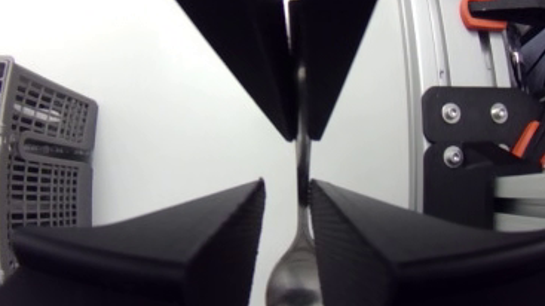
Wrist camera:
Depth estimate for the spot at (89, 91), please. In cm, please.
It's roughly 29.8 centimeters from the lens.

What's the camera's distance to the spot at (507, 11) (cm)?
About 19.0 centimeters.

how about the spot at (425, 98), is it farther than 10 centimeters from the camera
Yes.

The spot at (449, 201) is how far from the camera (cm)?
About 18.3 centimeters from the camera.

